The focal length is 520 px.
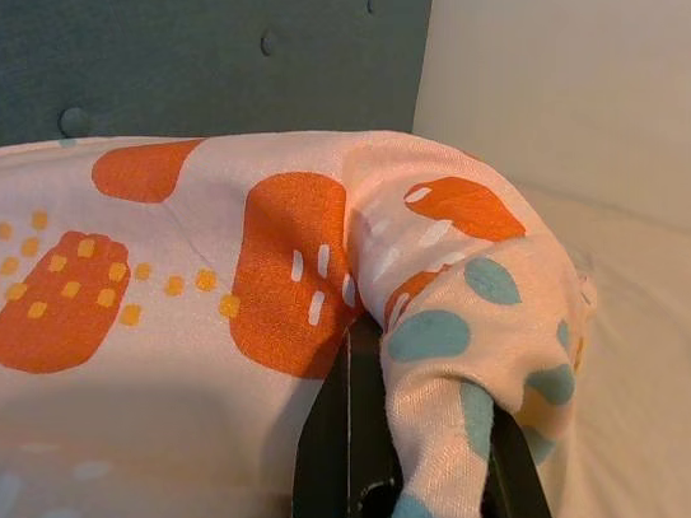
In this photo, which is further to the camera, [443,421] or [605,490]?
[605,490]

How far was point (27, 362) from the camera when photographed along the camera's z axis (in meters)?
0.112

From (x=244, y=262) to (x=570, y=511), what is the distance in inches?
13.24

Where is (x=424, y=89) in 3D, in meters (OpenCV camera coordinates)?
(0.128, -0.274, 0.830)

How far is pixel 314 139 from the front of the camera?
123 mm

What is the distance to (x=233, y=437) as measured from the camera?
0.093m

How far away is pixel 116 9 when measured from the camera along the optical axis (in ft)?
1.126

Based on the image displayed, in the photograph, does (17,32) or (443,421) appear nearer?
(443,421)

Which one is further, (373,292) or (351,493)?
(373,292)

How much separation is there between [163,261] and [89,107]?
289 mm

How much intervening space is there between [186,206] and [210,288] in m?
0.022

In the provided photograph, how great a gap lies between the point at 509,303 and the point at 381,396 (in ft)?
0.077

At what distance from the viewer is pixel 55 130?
1.122 ft

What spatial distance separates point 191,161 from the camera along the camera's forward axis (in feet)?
0.414

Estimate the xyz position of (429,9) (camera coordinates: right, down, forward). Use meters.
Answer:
(0.126, -0.374, 0.767)

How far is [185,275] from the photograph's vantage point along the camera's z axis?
0.119 m

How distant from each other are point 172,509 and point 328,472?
0.027 m

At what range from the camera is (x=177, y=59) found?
403 mm

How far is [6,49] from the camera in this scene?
29.7 cm

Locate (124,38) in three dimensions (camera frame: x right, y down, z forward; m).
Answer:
(-0.153, -0.152, 0.357)

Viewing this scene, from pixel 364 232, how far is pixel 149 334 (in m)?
0.052

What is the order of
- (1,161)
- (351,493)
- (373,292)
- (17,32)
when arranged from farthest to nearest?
(17,32) → (1,161) → (373,292) → (351,493)

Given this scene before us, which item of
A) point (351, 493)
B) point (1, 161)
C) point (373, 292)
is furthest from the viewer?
point (1, 161)
